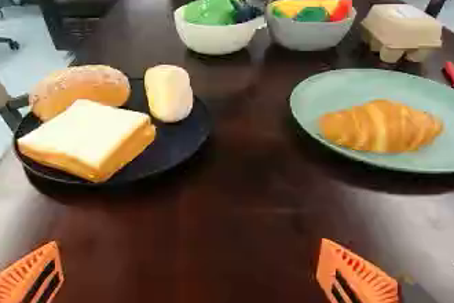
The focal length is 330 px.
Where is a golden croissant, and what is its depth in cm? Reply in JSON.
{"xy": [381, 124], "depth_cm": 37.8}
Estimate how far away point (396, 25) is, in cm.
55.7
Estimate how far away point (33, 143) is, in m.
0.355
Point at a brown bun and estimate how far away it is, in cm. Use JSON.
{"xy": [79, 91], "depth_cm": 43.5}
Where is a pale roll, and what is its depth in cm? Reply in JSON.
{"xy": [167, 94], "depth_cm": 42.3}
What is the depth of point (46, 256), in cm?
16.5
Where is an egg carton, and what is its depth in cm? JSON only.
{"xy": [401, 30], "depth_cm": 55.5}
